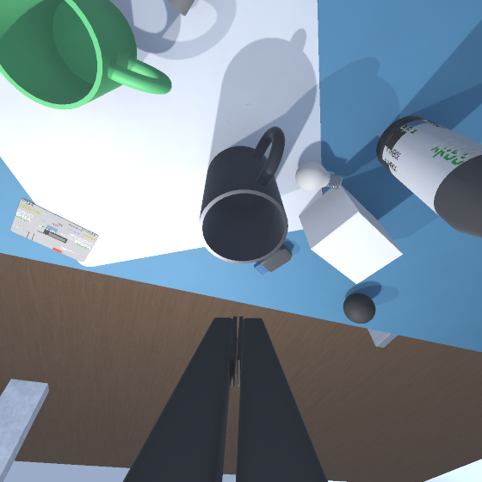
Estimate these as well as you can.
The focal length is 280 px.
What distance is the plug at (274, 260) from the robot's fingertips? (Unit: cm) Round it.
Approximately 24 cm
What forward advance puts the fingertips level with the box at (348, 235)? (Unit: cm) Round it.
Approximately 16 cm
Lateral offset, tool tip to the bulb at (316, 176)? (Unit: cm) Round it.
Right 7 cm
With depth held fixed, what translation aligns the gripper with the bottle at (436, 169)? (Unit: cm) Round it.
Right 14 cm; up 5 cm
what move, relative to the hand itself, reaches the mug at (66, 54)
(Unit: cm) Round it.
Left 15 cm; up 13 cm; forward 17 cm
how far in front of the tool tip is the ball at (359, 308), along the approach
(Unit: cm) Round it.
Approximately 23 cm
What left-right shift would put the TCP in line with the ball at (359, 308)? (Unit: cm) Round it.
Right 16 cm
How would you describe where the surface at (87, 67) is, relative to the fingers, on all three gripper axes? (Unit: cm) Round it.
Left 13 cm; up 12 cm; forward 17 cm
